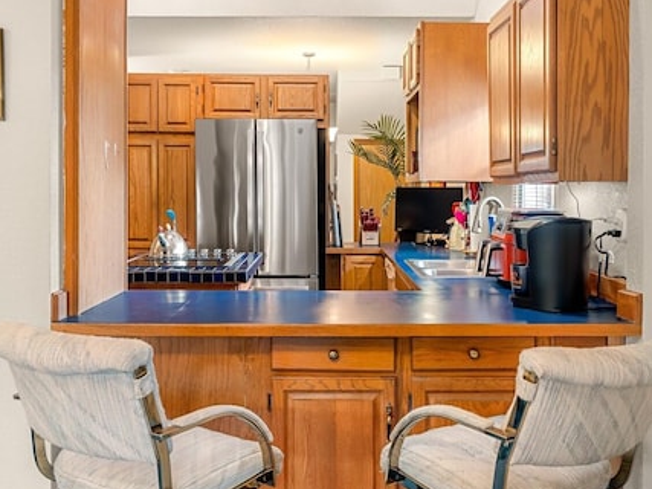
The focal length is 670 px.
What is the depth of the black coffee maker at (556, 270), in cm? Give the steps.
Opposite edges: (551, 216), (551, 313)
Real size ~ 31.5 cm
Size in pixels = 313 - 216 = 97 px
Depth = focal length * real size / size in pixels = 670 * 31.5 / 97 = 217.6 cm
